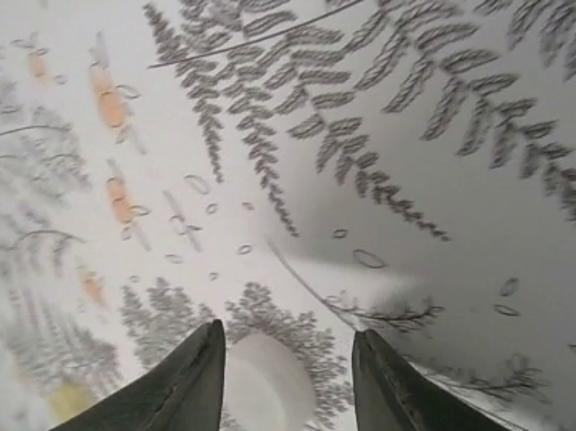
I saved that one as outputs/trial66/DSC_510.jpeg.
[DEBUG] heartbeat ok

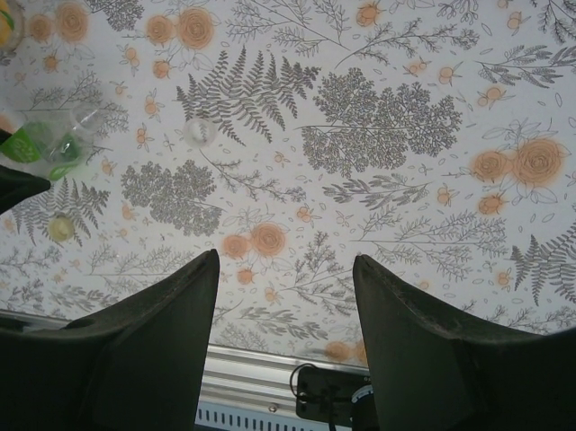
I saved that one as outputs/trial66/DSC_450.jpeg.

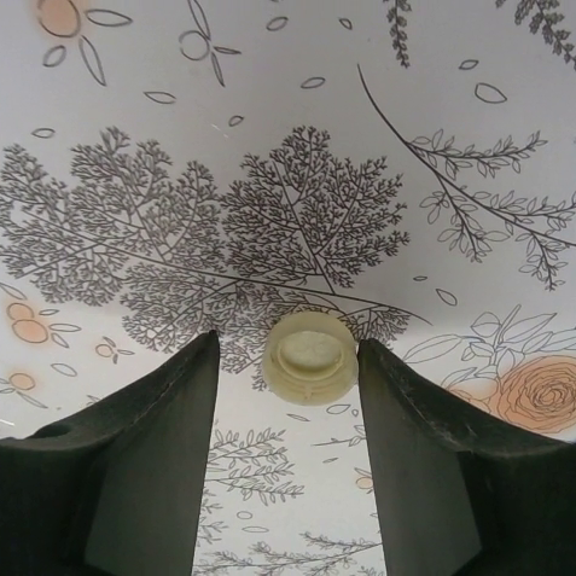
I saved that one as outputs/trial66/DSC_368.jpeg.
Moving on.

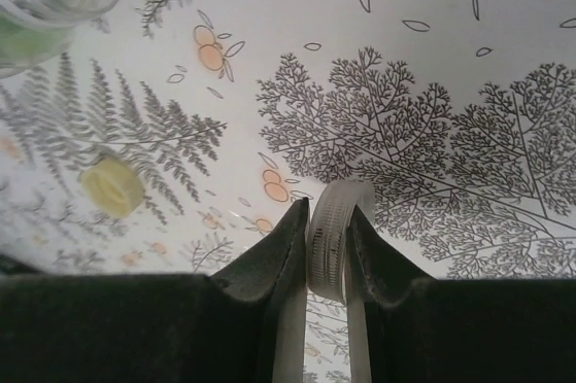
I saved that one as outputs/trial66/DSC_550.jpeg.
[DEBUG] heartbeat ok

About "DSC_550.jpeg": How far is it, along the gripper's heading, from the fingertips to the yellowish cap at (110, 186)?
The yellowish cap at (110, 186): 1.4 in.

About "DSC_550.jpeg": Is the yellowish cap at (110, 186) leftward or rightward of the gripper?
Left, judging by the image.

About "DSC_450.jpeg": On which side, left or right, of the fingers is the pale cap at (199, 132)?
Going by the photo, left.

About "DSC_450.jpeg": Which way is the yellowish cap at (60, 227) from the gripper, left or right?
Pretty sure it's left.

